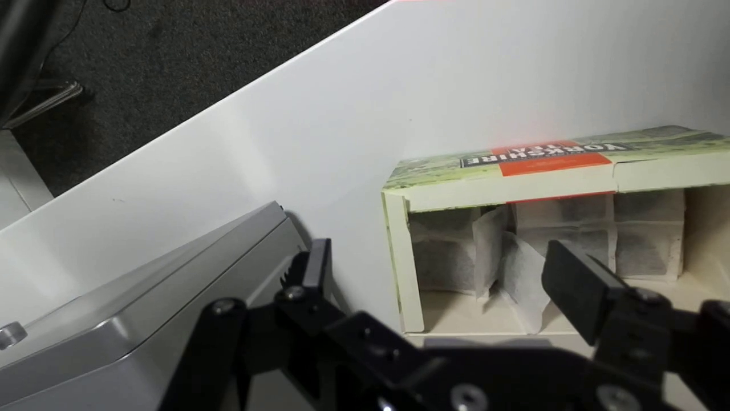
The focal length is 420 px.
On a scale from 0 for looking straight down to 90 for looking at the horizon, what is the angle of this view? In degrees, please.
23°
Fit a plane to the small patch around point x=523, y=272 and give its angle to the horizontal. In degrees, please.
29°
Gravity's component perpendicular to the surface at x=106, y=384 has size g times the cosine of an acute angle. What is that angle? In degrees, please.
1°
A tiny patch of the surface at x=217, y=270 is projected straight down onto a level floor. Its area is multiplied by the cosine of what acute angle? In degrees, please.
88°
